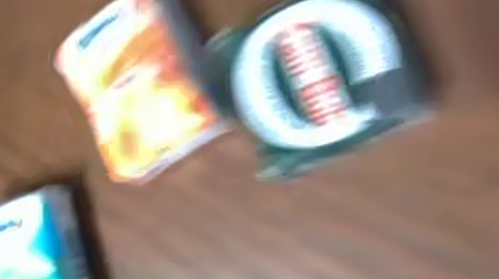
[request] width of the orange packet at [128, 54]? Tell me briefly.
[reply] Close to 2.3 inches.
